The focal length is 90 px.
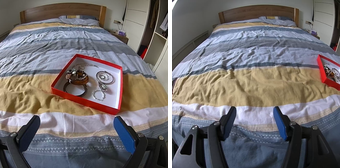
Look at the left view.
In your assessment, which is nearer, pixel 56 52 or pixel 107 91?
pixel 107 91

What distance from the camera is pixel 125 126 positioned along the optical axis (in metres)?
0.07

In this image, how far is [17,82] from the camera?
263 millimetres

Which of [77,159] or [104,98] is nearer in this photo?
[77,159]

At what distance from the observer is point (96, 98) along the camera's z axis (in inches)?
10.28

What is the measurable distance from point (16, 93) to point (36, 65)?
0.17 meters

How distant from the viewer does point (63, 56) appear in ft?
1.32

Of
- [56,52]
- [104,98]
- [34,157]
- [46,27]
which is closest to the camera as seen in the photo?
[34,157]

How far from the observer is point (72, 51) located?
17.23 inches

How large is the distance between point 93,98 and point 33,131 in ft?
0.67

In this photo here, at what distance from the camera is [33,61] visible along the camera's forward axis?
36.4 centimetres

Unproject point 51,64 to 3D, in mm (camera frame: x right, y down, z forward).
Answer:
(-141, -89, 353)

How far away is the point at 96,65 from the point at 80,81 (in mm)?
138

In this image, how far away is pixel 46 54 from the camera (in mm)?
415

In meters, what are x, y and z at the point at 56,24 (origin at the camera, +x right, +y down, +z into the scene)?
(-0.423, -0.998, 1.117)

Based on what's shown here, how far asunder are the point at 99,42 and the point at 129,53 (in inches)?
9.21

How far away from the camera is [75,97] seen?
22.2 centimetres

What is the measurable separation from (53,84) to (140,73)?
0.38 meters

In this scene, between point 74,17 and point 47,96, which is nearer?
point 47,96

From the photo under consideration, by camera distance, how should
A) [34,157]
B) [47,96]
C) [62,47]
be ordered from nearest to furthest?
[34,157]
[47,96]
[62,47]

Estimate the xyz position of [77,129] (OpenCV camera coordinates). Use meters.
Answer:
(-0.013, 0.109, 0.186)

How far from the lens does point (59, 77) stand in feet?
0.88

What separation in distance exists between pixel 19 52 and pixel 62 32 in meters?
0.52
